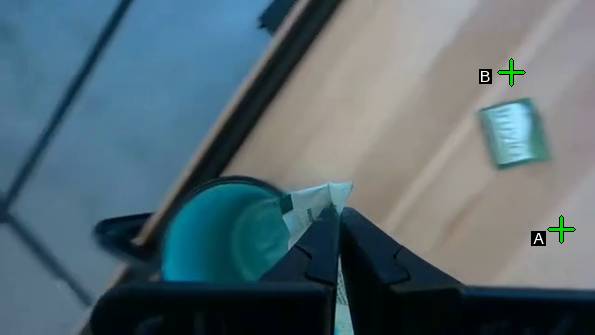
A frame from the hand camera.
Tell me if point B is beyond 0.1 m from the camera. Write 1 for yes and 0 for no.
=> 1
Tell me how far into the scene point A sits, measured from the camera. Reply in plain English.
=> Point A lies at roughly 0.222 m from the camera.
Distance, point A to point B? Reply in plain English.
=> The segment joining point A and point B has a length of 0.126 m.
